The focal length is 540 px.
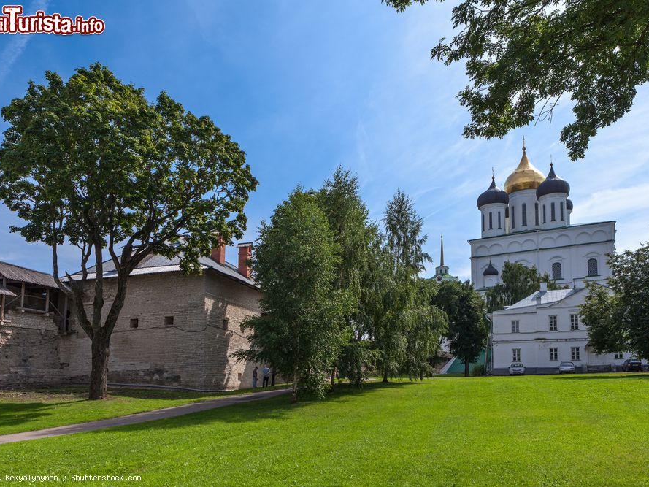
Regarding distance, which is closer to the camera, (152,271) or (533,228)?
(152,271)

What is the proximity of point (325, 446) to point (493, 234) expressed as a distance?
71.0 metres

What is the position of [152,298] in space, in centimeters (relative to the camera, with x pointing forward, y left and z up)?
(2773, 892, -287)

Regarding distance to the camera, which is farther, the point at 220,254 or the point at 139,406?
the point at 220,254

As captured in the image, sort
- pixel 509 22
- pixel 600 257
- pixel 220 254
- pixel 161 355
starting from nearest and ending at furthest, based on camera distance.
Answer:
pixel 509 22 < pixel 161 355 < pixel 220 254 < pixel 600 257

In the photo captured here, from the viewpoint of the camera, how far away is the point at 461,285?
51181 millimetres

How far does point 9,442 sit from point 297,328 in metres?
9.08

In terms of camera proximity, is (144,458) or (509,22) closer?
(509,22)

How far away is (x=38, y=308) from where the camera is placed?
28566 mm

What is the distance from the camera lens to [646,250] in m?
28.7

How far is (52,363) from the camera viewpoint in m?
28.3

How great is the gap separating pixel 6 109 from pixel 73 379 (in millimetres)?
15600

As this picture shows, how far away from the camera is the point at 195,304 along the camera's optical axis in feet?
87.2

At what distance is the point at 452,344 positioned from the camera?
4889 centimetres

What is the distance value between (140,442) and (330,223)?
13725mm

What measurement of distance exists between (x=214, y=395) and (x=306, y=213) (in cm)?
959

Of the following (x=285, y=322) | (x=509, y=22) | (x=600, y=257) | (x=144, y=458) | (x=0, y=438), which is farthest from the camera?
(x=600, y=257)

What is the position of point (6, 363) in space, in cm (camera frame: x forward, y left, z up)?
(2538, 1511, -569)

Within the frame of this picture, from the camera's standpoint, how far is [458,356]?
162 ft

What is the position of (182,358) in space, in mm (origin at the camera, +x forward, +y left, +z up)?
(26328, 6994, -5630)

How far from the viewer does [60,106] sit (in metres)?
18.0

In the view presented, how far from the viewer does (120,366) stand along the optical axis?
90.5 feet

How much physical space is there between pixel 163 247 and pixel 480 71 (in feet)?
57.5
